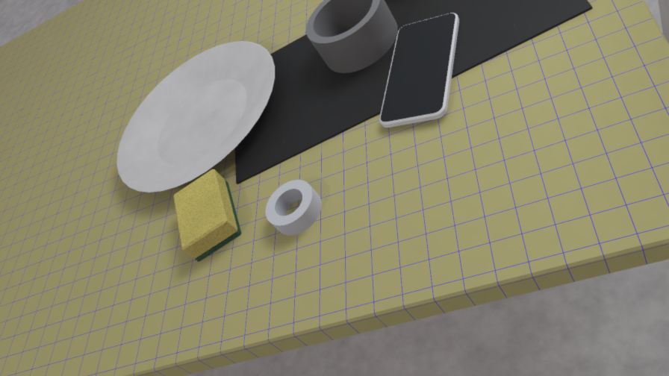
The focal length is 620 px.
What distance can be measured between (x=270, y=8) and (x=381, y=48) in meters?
0.269

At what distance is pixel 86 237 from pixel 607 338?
35.36 inches

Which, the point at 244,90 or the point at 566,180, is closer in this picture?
the point at 566,180

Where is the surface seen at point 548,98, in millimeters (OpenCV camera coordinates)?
(192, -81, 556)

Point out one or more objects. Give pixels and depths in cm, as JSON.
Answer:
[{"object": "sponge", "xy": [206, 215], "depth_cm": 64.7}, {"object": "plate", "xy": [195, 116], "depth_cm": 81.3}]

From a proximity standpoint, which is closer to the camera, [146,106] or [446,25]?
[446,25]

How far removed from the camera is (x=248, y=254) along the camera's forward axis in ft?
2.055

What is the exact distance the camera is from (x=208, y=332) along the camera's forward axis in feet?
1.940

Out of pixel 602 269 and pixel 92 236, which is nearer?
pixel 602 269

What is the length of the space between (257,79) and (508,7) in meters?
0.312

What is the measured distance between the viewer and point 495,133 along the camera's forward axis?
0.561 meters

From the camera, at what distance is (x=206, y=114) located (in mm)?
803

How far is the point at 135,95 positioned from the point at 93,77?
6.40 inches

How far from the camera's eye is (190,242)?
25.03 inches

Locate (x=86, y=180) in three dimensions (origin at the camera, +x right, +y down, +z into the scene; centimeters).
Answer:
(-34.6, -1.0, 86.8)

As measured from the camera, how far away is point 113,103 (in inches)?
38.07

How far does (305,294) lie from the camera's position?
561mm

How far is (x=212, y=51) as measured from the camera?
859 mm
